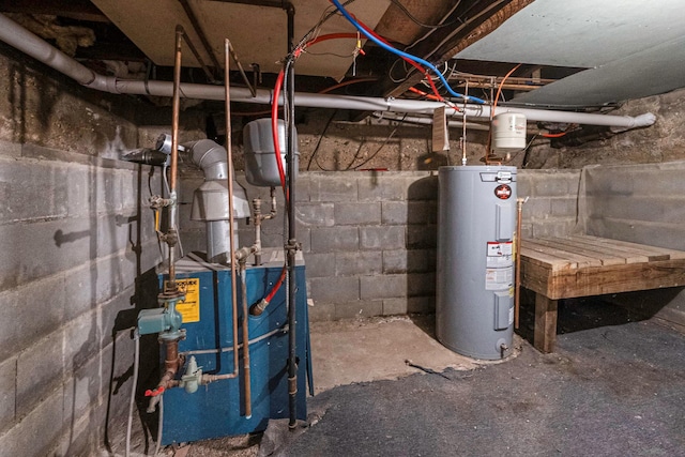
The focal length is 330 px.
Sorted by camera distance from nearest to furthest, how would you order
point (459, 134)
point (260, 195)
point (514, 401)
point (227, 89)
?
point (227, 89) < point (514, 401) < point (260, 195) < point (459, 134)

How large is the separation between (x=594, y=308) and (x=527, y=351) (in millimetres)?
1207

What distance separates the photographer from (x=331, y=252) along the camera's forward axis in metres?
2.60

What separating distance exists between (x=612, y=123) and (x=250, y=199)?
2814 millimetres

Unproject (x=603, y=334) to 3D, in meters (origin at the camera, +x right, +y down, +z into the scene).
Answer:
(1.88, 0.76, 2.42)

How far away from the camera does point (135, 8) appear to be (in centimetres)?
124

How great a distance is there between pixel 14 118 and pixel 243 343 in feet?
3.63

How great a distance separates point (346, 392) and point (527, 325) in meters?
1.59

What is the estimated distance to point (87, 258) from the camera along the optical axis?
4.38ft

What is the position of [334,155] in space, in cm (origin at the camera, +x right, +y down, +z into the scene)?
(-7, -61, 282)

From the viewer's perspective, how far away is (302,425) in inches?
59.6

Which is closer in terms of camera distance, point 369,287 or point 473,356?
point 473,356

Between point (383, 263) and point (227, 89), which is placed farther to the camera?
point (383, 263)

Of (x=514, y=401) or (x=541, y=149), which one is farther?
(x=541, y=149)

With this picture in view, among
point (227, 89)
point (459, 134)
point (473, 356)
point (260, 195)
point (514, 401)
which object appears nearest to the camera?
point (227, 89)

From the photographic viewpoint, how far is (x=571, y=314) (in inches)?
109

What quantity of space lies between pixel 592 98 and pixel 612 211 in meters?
0.95

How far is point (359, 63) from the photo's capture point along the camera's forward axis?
199cm

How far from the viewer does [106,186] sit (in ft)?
4.85

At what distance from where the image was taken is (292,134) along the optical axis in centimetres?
132

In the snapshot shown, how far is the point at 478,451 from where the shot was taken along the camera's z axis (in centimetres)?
139

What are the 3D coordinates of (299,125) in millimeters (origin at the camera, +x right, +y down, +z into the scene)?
(-351, -832, 2709)

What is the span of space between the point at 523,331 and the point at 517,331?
43 millimetres
